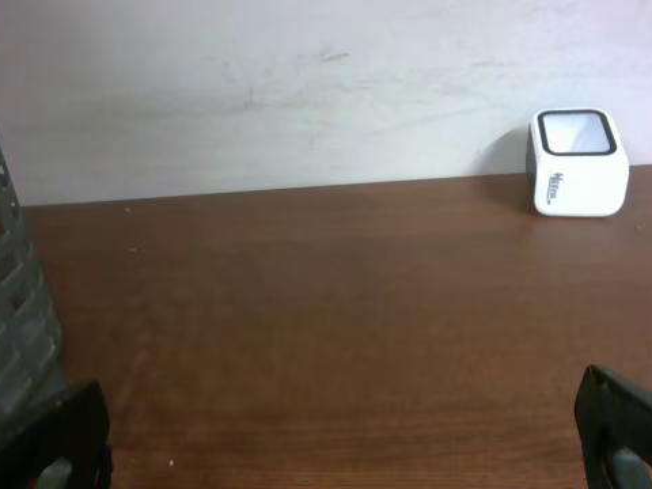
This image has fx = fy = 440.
Operator: Not the pixel distance, the real one: how far is point 565,420 from point 629,102? [centimetres]
Robot: 45.3 cm
Operator: How much more distant from the viewpoint is point 641,42 than point 303,337? [centimetres]
Robot: 14.3 cm
Operator: i need the depth for point 565,420
[centimetres]
Robot: 26.8 cm
Operator: Camera-wise, point 61,313 or point 398,208, which is closer?
Robot: Point 61,313
Operator: How much distance lies between point 61,313 and point 398,208, point to point? [centimetres]
Robot: 37.4 cm
Operator: Depth of point 629,102 from the viewer? [centimetres]
Robot: 53.7 cm
